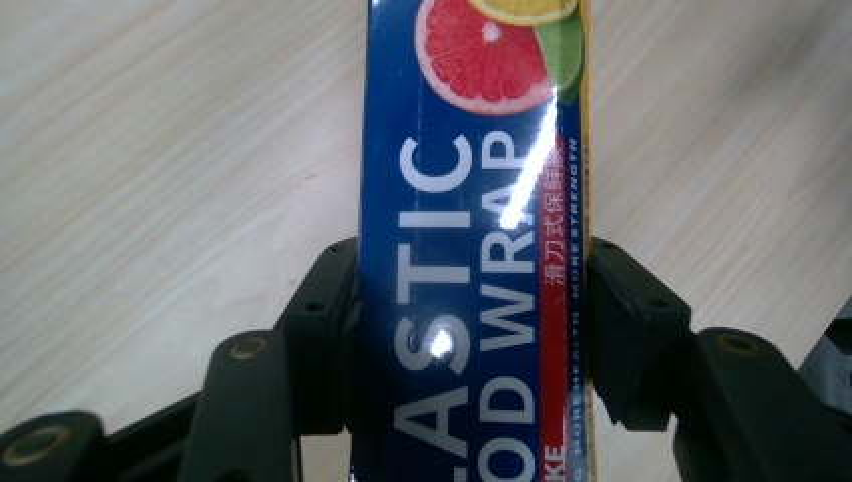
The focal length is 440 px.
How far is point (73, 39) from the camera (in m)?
0.20
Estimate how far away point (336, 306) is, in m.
0.07
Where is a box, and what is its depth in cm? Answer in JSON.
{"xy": [475, 408], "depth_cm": 7.9}
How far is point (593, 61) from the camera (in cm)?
24.0
